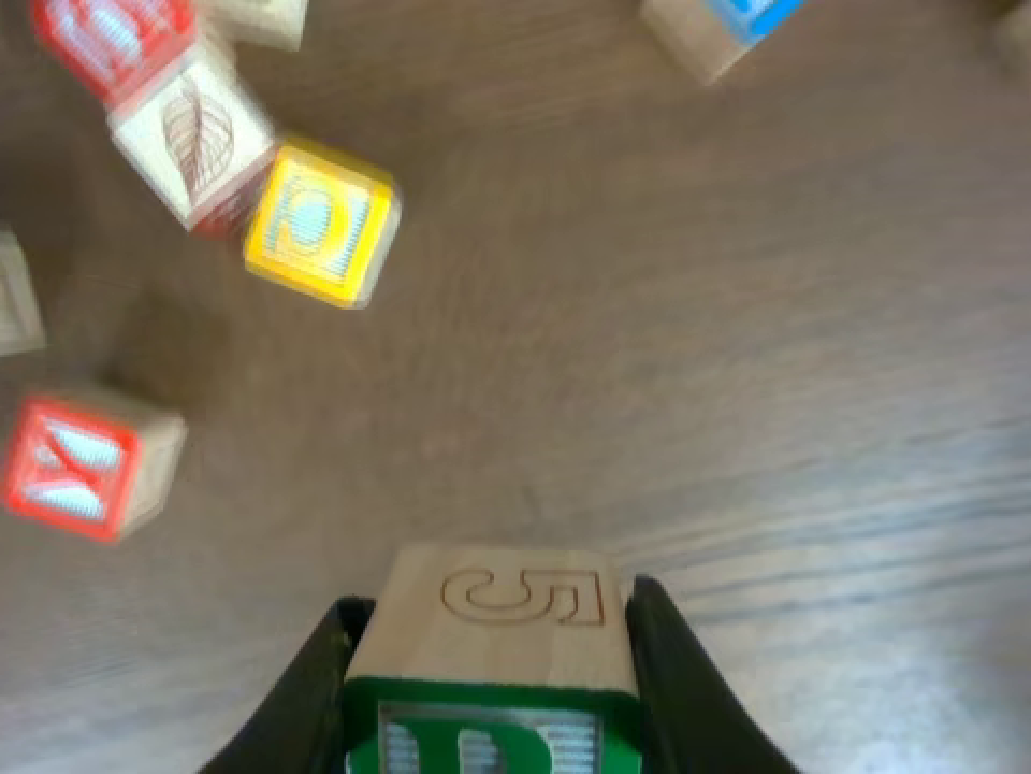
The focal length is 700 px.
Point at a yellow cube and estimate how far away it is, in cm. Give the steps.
Pixel: (325, 218)
Endpoints: (299, 289), (348, 160)
Span in the image = sqrt((348 - 299)^2 + (289 - 160)^2) = 138 px
Physical span ≈ 3.5 cm
Depth = focal length * physical span / span in the image = 700 * 3.5 / 138 = 17.8 cm
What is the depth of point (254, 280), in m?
0.21
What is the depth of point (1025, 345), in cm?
21.4
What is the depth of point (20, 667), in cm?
21.8
